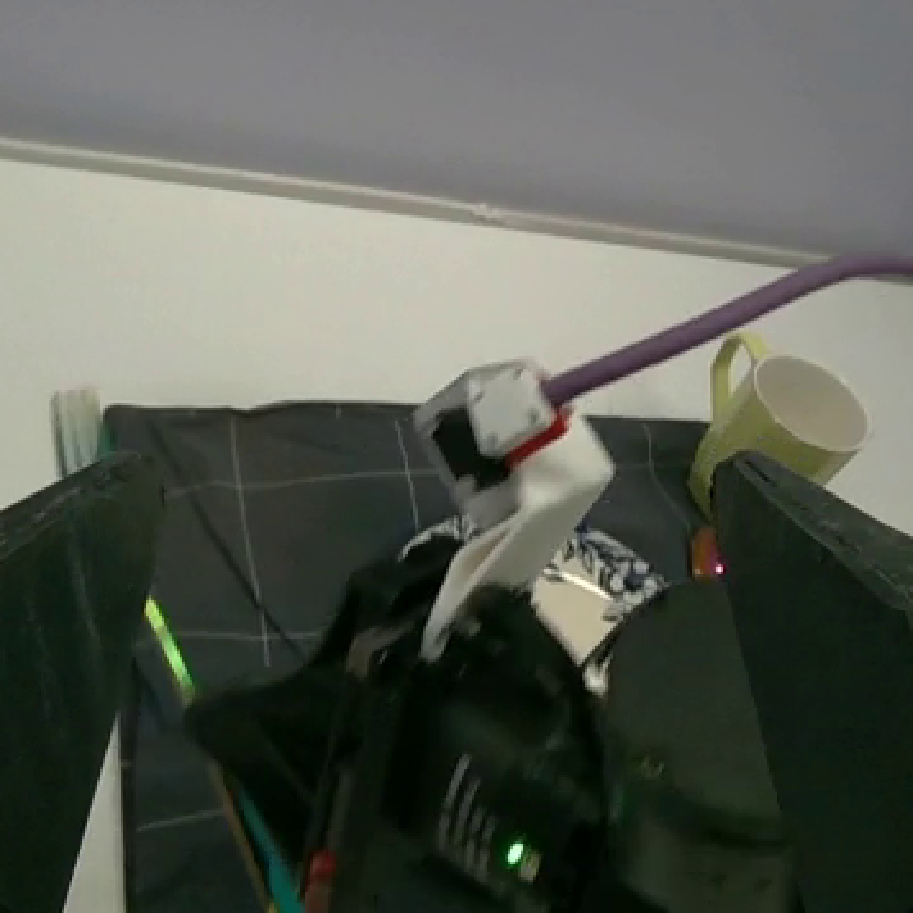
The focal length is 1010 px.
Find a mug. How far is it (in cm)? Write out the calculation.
Position in the image: (791, 409)
Endpoints: (714, 420), (860, 448)
Span in pixels = √((860 - 714)² + (448 - 420)²) = 149 px
Real span ≈ 9.0 cm
Distance = focal length × real span / span in pixels = 1010 × 9.0 / 149 = 61.0 cm
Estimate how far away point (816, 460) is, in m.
0.602
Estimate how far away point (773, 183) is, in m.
0.906
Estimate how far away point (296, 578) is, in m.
0.532
